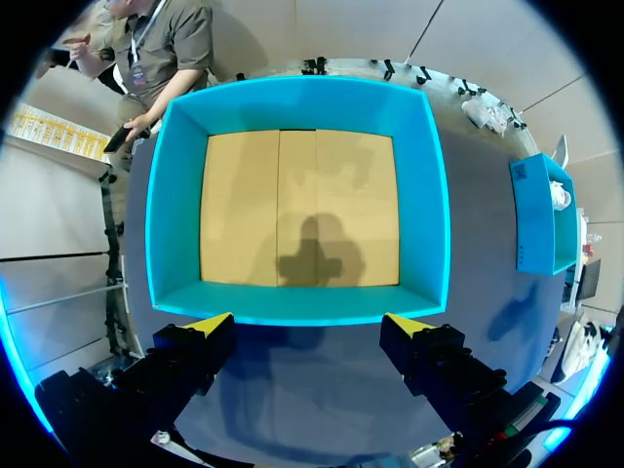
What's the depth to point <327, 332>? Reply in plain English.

It's about 34.3 cm away.

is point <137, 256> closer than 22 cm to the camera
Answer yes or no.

No

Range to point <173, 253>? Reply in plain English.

I'd say 25.2 cm.

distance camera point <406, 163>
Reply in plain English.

Roughly 29.5 cm from the viewpoint.

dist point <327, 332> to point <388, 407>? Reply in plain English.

About 28.2 cm apart.

